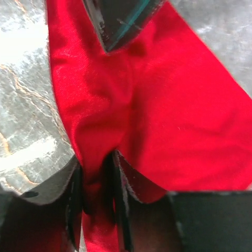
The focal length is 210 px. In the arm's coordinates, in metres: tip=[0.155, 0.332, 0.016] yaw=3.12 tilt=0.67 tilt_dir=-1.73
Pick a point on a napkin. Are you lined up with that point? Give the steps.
Napkin: pixel (170, 105)
Where the gripper would land if it went straight down: (98, 155)
Error right in the image ≈ 0.054 m
Error up in the image ≈ 0.035 m
Image right, in the arm's axes = (cos(yaw), sin(yaw)) = (cos(3.12), sin(3.12)) = (-1.000, 0.022)
Image up, in the arm's axes = (-sin(yaw), cos(yaw)) = (-0.022, -1.000)
Move = error right * image right + error up * image up = 0.054 * (-1.000, 0.022) + 0.035 * (-0.022, -1.000) = (-0.055, -0.034) m
New position = tip + move = (0.155, 0.332) + (-0.055, -0.034) = (0.100, 0.298) m
Distance to move = sqrt((-0.055)^2 + (-0.034)^2) = 0.065 m
Lined up (within 0.02 m)? 0.065 >= 0.02, so no
